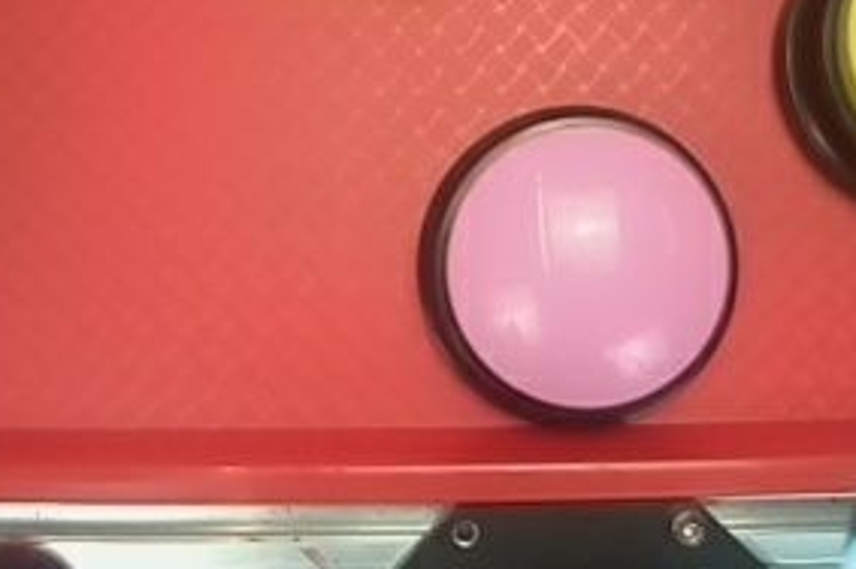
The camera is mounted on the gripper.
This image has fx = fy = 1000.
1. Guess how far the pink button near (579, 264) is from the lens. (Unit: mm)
250 mm
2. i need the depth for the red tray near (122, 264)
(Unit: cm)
28.4 cm
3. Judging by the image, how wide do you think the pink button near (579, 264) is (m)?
0.080 m
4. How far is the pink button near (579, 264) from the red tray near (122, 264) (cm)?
13.2 cm
